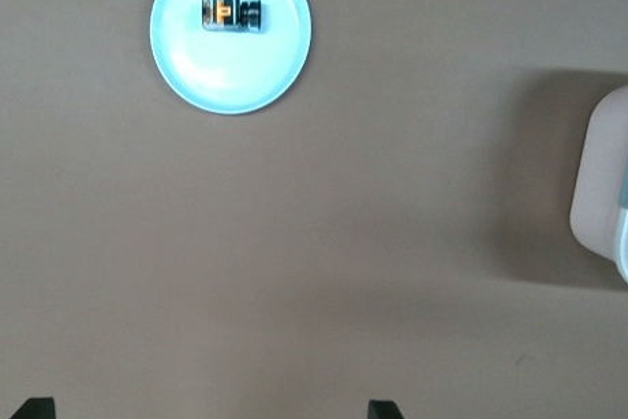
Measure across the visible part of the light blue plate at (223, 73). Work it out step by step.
True span ≈ 18.4 cm
Opposite edges: (150, 29), (310, 29)
Span in the image = 310 − 150 = 160 px
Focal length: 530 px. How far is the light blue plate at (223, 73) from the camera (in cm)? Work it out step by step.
Depth = focal length × true span ÷ span in the image = 530 × 18.4 ÷ 160 = 61.0 cm
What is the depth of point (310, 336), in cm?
68.6
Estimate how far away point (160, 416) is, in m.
0.717
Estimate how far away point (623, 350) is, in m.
0.671
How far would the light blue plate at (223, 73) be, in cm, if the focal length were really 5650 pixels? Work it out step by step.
Depth = focal length × true span ÷ span in the image = 5650 × 18.4 ÷ 160 = 649.7 cm
